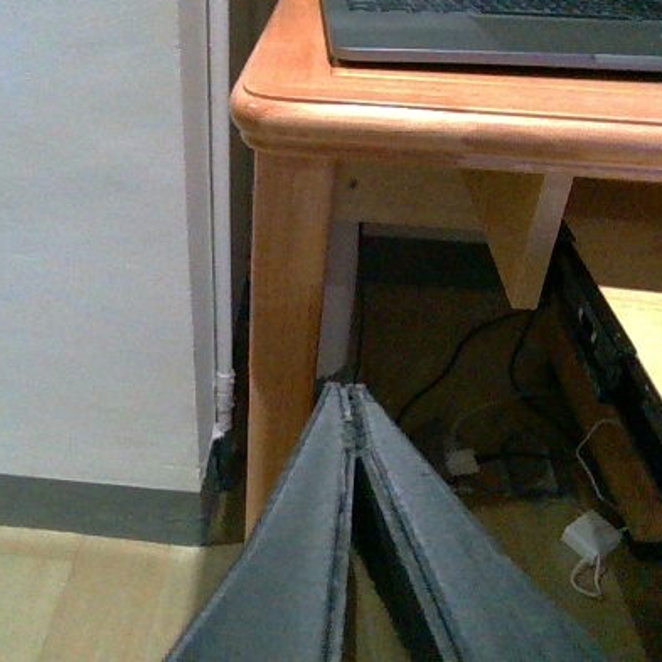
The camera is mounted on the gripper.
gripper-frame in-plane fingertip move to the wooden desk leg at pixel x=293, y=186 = left 2 mm, down 59 mm
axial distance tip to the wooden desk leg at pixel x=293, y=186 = 223 mm
